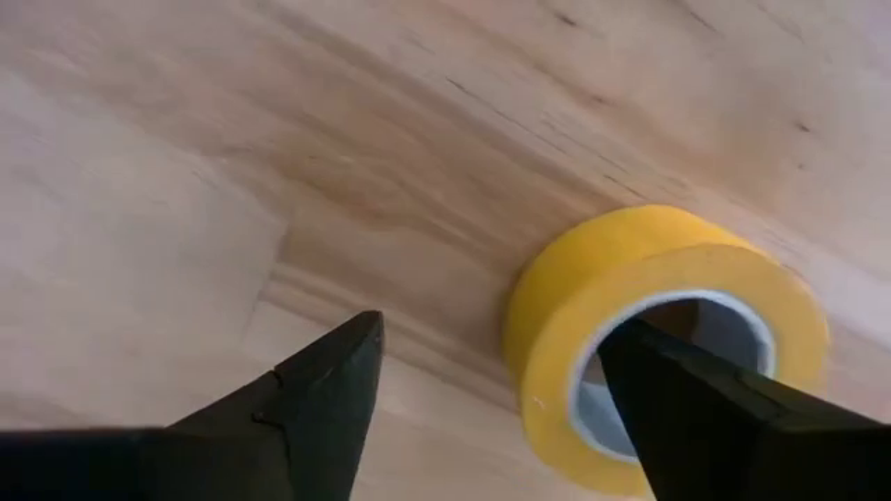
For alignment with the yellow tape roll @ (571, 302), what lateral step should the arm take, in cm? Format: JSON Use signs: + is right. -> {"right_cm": 1.0}
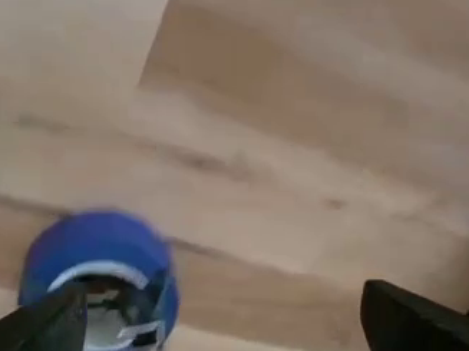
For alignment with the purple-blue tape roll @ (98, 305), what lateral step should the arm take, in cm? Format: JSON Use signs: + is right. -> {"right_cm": -4.4}
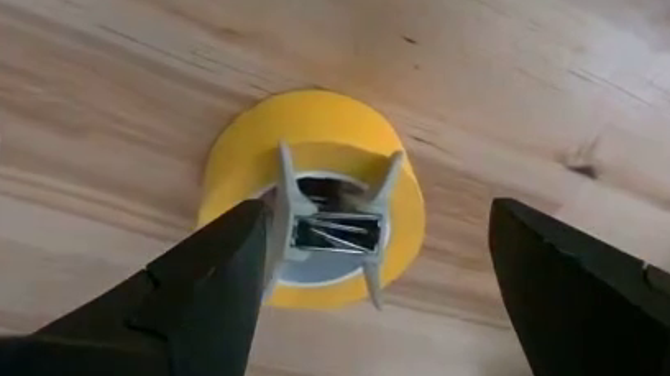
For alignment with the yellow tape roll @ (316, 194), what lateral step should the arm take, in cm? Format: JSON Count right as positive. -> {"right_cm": -1.6}
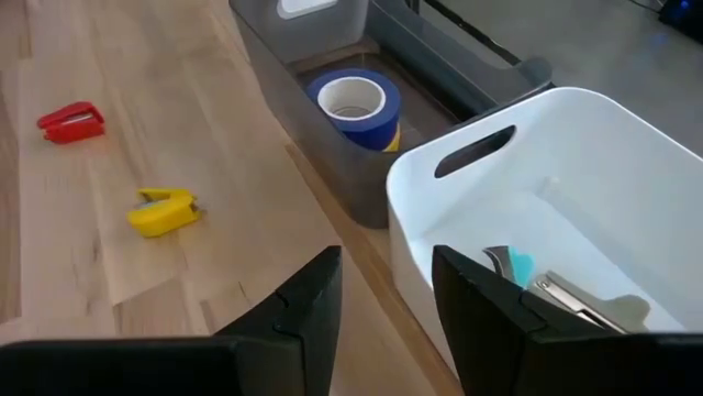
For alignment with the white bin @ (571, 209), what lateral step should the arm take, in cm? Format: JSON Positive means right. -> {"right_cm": 12.7}
